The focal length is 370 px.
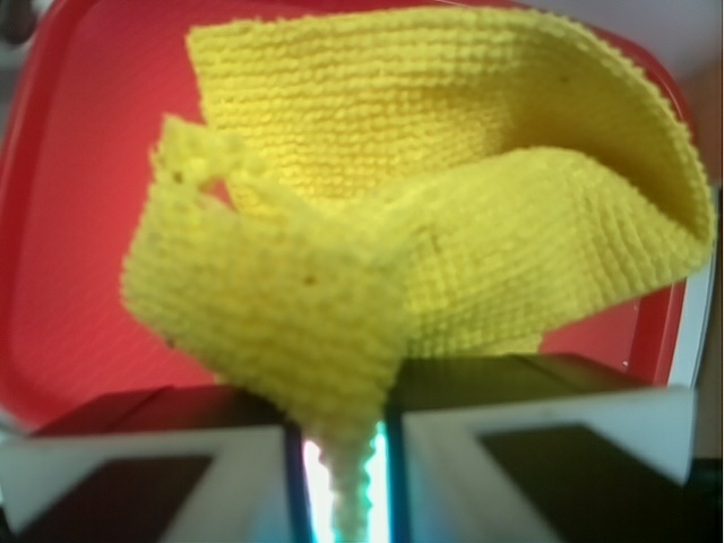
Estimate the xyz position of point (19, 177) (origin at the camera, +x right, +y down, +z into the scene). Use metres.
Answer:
(-0.211, -0.065, 0.224)

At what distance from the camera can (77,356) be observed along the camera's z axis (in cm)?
22.4

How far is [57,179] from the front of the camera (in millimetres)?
228

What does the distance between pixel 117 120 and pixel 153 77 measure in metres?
0.036

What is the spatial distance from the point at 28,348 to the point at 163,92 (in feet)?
0.612

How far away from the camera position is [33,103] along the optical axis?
0.740 feet

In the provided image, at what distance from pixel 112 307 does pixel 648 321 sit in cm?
32.0

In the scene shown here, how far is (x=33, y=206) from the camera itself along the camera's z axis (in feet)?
0.748

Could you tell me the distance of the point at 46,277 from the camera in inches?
8.89

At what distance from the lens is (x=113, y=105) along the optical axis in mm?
228

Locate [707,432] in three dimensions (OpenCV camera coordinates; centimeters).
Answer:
(22.9, 9.8, 20.5)

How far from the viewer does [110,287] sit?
0.735 ft

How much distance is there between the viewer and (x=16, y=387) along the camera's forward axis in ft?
0.724

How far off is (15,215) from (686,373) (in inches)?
17.60

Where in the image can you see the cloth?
(453, 225)
